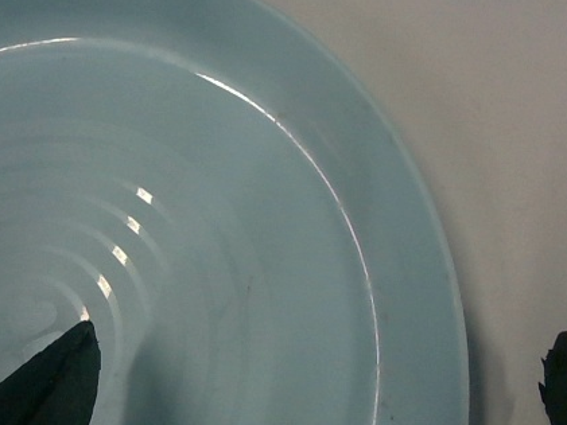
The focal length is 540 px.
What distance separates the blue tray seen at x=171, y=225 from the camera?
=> 4.7 inches
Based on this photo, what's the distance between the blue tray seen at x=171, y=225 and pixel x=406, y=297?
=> 2.1 inches
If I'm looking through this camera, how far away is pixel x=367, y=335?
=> 4.4 inches
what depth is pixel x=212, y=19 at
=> 5.0 inches
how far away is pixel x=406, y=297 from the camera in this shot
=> 4.4 inches
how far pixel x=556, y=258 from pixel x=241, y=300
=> 2.7 inches
